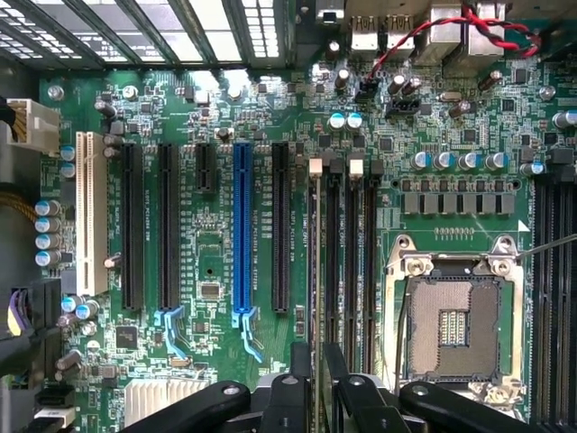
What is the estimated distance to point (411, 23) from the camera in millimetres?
177

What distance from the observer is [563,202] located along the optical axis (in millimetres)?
190

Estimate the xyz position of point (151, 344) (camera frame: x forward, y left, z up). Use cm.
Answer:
(19.9, 7.7, -7.0)

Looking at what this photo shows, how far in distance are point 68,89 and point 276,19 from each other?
0.129m

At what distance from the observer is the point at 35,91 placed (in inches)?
7.76

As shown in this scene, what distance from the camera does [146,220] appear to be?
0.647 ft

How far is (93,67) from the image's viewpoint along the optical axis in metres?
0.194

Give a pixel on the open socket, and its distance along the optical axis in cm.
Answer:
(451,325), 19.5 cm

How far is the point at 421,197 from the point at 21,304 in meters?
0.209

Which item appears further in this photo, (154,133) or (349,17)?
(154,133)

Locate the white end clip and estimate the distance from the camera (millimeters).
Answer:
(316, 167), 177 millimeters

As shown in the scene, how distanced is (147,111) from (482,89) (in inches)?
7.28

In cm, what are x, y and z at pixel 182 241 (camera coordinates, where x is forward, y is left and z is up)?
(19.8, 5.9, -1.2)

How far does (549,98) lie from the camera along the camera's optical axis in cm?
19.2

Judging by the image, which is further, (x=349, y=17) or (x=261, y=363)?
(x=261, y=363)

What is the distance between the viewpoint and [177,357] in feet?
0.652

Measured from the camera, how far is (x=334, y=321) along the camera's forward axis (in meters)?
0.195

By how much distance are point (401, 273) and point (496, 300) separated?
0.055 metres
